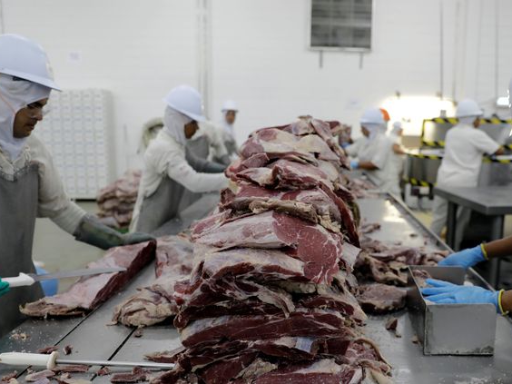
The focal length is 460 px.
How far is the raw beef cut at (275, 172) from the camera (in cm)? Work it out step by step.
Endpoints: (230, 176), (332, 183)
Physical size ≈ 38.5 cm
Size in pixels = √((332 - 230)² + (183 - 176)²) = 102 px
Distance from the camera = focal length · physical size / size in pixels = 460 · 38.5 / 102 = 173.6 cm
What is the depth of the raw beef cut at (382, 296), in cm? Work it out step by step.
Endpoints: (357, 296), (405, 303)
Physical size ≈ 21.7 cm
Size in pixels = √((405 - 357)² + (303 - 296)²) = 49 px
Distance from the camera = focal length · physical size / size in pixels = 460 · 21.7 / 49 = 203.7 cm
